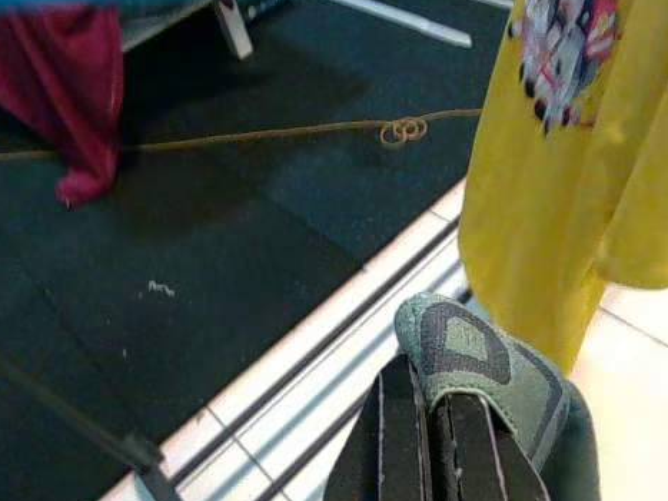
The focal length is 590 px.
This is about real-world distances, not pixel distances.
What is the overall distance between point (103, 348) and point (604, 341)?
0.854 m

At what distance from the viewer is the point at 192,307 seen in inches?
42.58

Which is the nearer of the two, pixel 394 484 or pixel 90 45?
pixel 394 484

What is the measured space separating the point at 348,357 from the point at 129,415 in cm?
36.5

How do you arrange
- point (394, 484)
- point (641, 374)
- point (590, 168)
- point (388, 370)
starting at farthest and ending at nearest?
point (641, 374) → point (590, 168) → point (388, 370) → point (394, 484)

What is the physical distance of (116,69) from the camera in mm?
1208

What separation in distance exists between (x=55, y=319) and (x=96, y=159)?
1.238 feet

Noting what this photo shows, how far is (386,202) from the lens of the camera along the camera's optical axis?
115.2cm

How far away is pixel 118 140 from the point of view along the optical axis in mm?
1325

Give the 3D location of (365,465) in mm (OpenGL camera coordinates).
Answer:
(4, -30, -79)

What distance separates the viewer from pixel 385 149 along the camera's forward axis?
49.51 inches

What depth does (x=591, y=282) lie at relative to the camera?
0.479 m

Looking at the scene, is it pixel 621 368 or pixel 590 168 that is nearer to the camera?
pixel 590 168

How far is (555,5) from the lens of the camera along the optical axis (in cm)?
47.9

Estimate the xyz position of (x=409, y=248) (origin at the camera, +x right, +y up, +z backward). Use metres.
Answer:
(0.140, 0.003, -1.071)

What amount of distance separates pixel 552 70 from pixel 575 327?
231mm

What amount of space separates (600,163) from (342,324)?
538mm

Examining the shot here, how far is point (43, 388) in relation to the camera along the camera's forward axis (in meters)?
0.596

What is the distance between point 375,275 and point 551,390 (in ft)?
3.064

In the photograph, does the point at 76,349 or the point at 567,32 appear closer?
the point at 567,32

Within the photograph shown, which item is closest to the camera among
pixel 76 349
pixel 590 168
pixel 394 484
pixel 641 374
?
pixel 394 484

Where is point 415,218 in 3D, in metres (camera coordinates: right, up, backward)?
(0.156, 0.061, -1.109)

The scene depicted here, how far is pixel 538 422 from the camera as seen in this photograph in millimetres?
107
